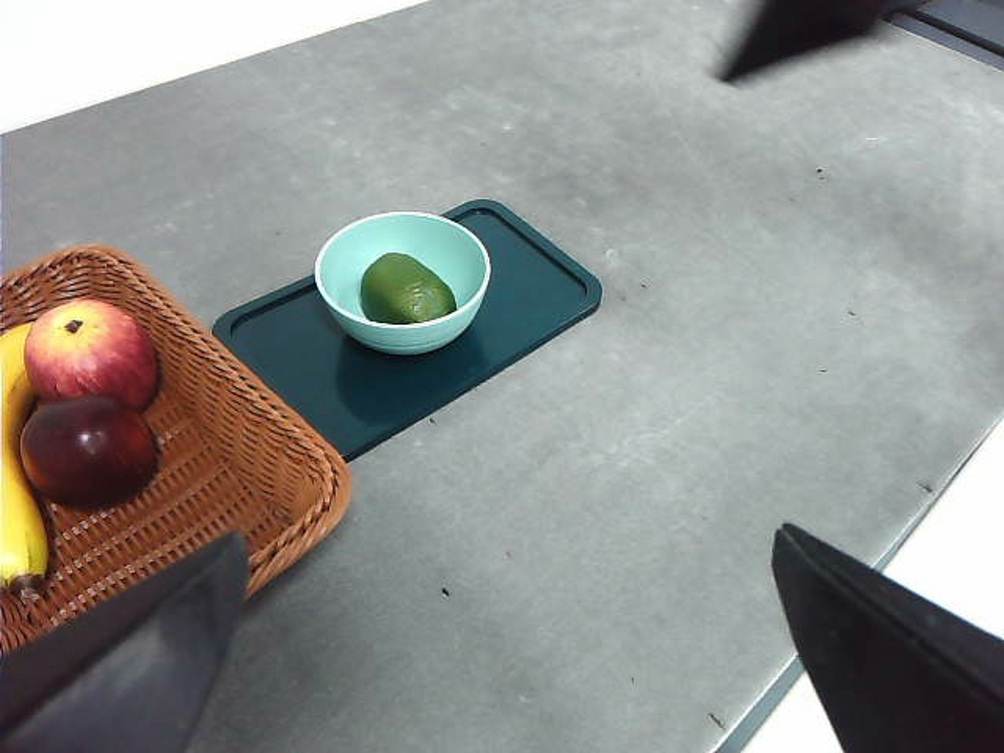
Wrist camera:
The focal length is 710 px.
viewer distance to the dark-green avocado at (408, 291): 48.8 centimetres.
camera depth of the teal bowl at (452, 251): 51.9 centimetres.
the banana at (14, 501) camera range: 38.3 centimetres.
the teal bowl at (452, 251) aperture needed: 11.8 centimetres.
